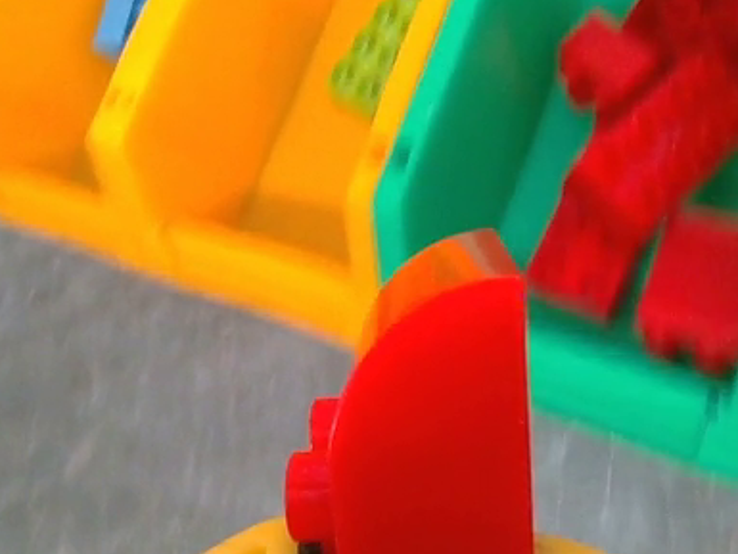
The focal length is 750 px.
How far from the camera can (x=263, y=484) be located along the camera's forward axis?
12.16 inches

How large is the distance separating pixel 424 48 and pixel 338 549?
0.632ft

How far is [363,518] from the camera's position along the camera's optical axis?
7.1cm

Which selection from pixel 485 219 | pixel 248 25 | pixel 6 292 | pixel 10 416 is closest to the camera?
pixel 485 219

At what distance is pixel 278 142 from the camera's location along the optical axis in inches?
13.83

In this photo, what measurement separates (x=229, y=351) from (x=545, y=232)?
0.153 m

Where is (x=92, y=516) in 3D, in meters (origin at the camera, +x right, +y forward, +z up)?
(-0.123, 0.344, -0.108)

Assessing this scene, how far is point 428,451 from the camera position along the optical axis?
6.9 cm

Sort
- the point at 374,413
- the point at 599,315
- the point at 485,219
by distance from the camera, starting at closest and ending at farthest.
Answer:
the point at 374,413 → the point at 599,315 → the point at 485,219

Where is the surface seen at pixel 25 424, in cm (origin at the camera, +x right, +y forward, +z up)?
(-16.8, 38.0, -7.3)

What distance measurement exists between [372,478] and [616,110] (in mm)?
216

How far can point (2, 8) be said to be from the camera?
360 mm

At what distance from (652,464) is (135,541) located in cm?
22.0

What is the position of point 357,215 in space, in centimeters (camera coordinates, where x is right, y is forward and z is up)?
(-0.3, 23.4, 1.9)

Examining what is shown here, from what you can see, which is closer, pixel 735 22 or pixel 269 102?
pixel 735 22

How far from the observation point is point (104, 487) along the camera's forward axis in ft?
1.134

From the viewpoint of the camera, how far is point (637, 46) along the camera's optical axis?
25.0 centimetres

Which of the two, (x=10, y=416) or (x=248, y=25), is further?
(x=10, y=416)

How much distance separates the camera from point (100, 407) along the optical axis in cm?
36.1

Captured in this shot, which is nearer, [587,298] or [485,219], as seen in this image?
[587,298]

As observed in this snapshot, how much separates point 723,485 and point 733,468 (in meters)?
0.034

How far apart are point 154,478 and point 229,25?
0.642 feet

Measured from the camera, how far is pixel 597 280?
0.245 m
